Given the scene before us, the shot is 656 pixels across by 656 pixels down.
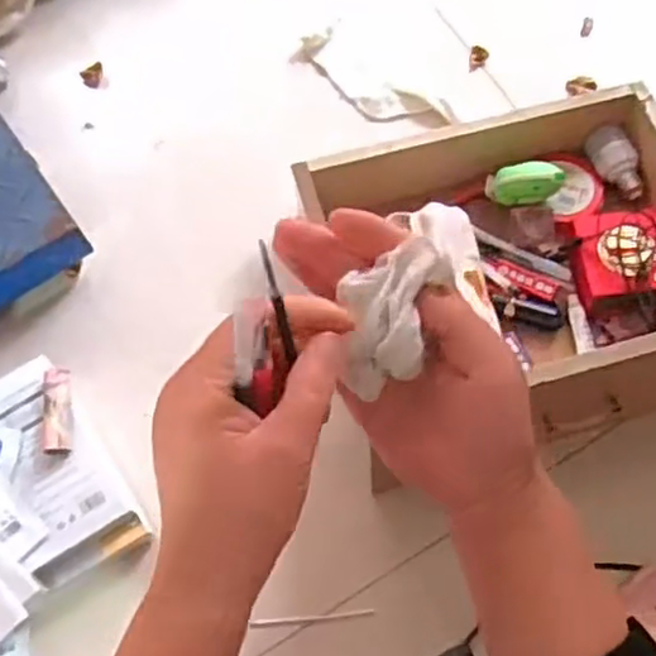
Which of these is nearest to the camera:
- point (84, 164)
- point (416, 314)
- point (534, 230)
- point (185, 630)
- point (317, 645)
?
point (185, 630)

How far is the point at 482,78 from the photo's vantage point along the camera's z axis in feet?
2.995

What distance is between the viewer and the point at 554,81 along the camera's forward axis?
0.914 metres

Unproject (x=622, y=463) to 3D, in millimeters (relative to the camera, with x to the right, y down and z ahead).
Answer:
(291, 133, 762)

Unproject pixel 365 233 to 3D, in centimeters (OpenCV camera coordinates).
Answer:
(1.7, -4.0, 34.8)

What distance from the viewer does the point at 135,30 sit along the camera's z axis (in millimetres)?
948

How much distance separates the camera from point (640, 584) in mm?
667

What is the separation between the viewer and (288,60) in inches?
36.82

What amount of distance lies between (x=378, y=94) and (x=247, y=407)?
664mm

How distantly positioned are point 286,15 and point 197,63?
11.7 cm

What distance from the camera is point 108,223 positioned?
0.863 m

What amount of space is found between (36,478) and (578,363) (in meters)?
0.475

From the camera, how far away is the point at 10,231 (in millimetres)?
770

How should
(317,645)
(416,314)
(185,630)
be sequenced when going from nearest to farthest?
1. (185,630)
2. (416,314)
3. (317,645)

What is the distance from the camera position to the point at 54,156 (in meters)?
0.882

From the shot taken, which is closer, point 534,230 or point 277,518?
point 277,518

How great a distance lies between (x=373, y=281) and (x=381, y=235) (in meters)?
0.021

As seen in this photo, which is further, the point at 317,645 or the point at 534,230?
the point at 534,230

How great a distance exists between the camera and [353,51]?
0.921 m

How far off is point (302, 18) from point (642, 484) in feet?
2.085

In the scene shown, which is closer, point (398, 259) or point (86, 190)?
point (398, 259)

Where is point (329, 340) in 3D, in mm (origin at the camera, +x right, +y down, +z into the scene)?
(1, 5, 327)

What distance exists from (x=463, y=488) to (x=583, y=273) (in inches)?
18.31
